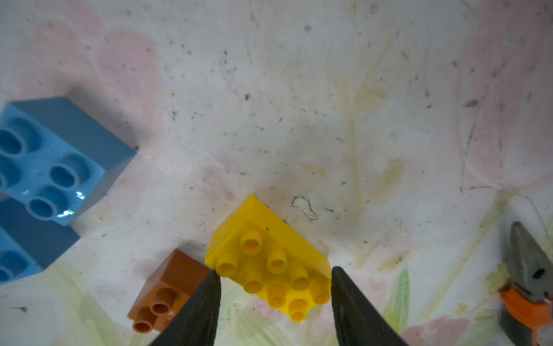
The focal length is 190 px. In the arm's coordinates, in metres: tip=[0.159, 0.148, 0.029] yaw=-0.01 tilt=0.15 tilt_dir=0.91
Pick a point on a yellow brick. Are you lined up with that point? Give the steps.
Yellow brick: pixel (269, 254)
Where the gripper would land: (275, 280)
Error right in the image ≈ -0.003 m
Error up in the image ≈ 0.016 m
Image right, in the arm's axes = (cos(yaw), sin(yaw)) = (cos(-0.01), sin(-0.01)) = (1.000, -0.010)
Image up, in the arm's axes = (-sin(yaw), cos(yaw)) = (0.010, 1.000)
Move = error right * image right + error up * image up = -0.003 * (1.000, -0.010) + 0.016 * (0.010, 1.000) = (-0.003, 0.016) m
Target = tip + move = (0.159, 0.148) + (-0.003, 0.016) = (0.156, 0.164) m
Distance to move = sqrt((-0.003)^2 + 0.016^2) = 0.016 m
Lined up (within 0.02 m)? 0.016 < 0.02, so yes
